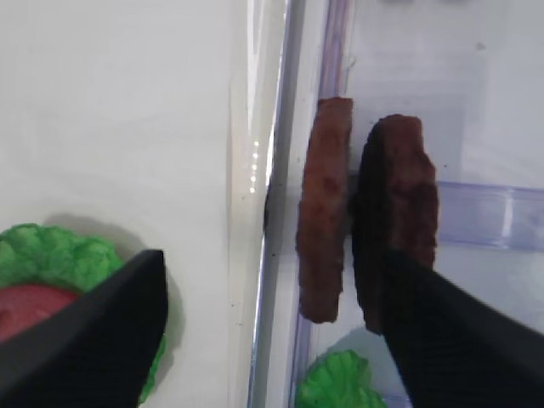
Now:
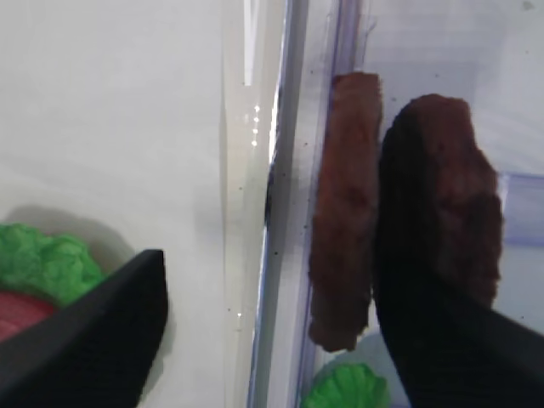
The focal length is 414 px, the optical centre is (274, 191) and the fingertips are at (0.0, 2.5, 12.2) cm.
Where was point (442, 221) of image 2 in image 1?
[394, 204]
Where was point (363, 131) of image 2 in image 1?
[336, 137]
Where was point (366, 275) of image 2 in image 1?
[338, 246]
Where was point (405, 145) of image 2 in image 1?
[374, 154]
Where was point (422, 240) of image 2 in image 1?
[382, 223]
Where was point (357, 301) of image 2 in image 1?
[331, 265]
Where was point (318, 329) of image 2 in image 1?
[306, 298]
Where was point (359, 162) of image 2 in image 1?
[333, 159]
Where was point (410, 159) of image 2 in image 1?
[377, 163]
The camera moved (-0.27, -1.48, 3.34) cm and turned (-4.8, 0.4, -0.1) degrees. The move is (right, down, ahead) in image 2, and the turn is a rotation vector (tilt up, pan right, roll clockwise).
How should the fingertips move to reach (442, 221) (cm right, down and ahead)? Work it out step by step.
Match in image 1: (394, 204)
Lens distortion: small
Corrected for the turn = (394, 204) rotated by (4.8, -0.4, 0.1) degrees = (391, 170)
Disparity in x = 391 - 442 = -51 px
Pixels from centre = 391 - 274 = 117 px
Depth = (focal length * move right - pixels from centre * move ahead) / disparity = (414 * (-0.27) - 117 * 3.34) / (-51) = (-111.78 - 390.78) / (-51) = -502.56 / (-51) = 9.9 cm
Right of the camera = (x - centre x) * depth / focal length = (442 - 274) * 9.9 / 414 = 4.0 cm
Down from the camera = (y - centre y) * depth / focal length = (221 - 191) * 9.9 / 414 = 0.7 cm
Offset = (right, down, depth) - fingertips = (4.0, 0.7, 9.9) - (0.0, 2.5, 12.2) = (4.0, -1.8, -2.3) cm
Would closing now pinch that exact spot? no
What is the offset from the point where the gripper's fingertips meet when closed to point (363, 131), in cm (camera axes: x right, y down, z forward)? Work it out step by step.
Match in image 1: (336, 137)
Lens distortion: small
Corrected for the turn = (336, 137) rotated by (4.8, -0.4, 0.1) degrees = (334, 101)
Disparity in y = 101 - 131 = -30 px
Pixels from centre = 101 - 191 = -90 px
Depth = (focal length * move down - pixels from centre * move ahead) / disparity = (414 * (-1.48) - (-90) * 3.34) / (-30) = (-612.72 - (-300.6)) / (-30) = -312.12 / (-30) = 10.4 cm
Right of the camera = (x - centre x) * depth / focal length = (363 - 274) * 10.4 / 414 = 2.2 cm
Down from the camera = (y - centre y) * depth / focal length = (131 - 191) * 10.4 / 414 = -1.5 cm
Offset = (right, down, depth) - fingertips = (2.2, -1.5, 10.4) - (0.0, 2.5, 12.2) = (2.2, -4.0, -1.8) cm
Would closing now pinch that exact spot? no
